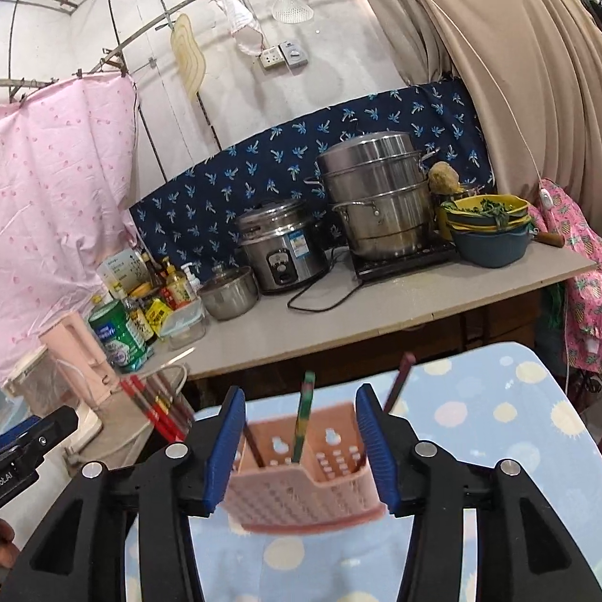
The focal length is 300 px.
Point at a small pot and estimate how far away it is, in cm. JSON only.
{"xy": [230, 294], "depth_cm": 84.8}
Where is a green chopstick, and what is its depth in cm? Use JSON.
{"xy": [307, 386], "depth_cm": 19.8}
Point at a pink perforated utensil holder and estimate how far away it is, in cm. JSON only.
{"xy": [318, 494], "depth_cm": 24.5}
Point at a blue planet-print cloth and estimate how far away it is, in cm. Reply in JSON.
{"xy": [490, 404], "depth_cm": 34.1}
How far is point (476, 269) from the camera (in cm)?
62.9
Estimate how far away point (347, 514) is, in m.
0.269
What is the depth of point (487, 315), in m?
0.660
